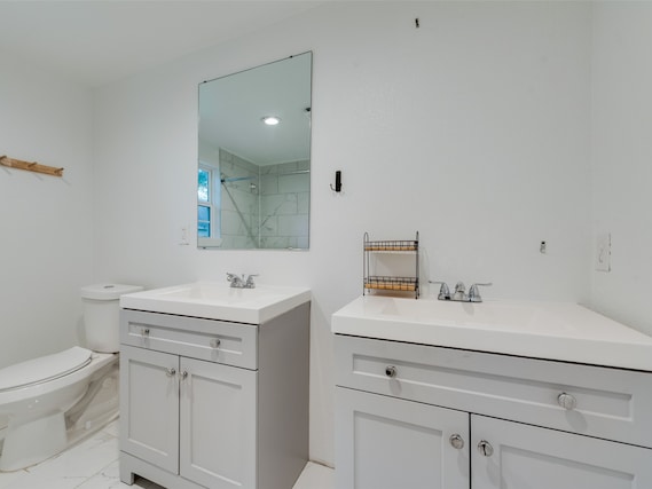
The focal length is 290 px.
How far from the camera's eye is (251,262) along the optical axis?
5.47 feet

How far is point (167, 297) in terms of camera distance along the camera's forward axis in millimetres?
1368

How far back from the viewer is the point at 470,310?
1.16 m

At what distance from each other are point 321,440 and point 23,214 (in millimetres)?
2343

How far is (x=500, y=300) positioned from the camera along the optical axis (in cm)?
123

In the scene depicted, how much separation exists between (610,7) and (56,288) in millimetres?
3260

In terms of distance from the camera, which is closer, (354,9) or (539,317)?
(539,317)

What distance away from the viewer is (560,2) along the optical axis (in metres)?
1.17

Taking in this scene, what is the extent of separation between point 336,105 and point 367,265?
826 mm

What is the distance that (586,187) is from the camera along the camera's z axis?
1158mm

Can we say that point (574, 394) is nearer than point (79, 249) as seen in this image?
Yes

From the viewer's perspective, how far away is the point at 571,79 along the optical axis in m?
1.17

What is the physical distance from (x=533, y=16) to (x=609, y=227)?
875mm

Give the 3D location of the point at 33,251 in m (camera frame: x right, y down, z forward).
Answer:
(-1.99, 0.05, 1.87)

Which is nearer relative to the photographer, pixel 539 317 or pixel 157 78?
pixel 539 317

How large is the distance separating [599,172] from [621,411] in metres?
0.81

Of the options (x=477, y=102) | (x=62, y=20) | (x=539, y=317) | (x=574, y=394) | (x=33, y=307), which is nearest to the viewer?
(x=574, y=394)

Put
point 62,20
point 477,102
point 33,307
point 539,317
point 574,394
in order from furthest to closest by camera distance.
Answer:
point 33,307
point 62,20
point 477,102
point 539,317
point 574,394

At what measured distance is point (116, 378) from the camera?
73.9 inches

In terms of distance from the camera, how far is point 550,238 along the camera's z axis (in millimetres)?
1191

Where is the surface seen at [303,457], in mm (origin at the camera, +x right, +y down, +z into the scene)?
(-120, 1053, 1432)

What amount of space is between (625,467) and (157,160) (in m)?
2.47

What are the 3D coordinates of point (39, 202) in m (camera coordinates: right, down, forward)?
(-1.99, -0.29, 1.90)
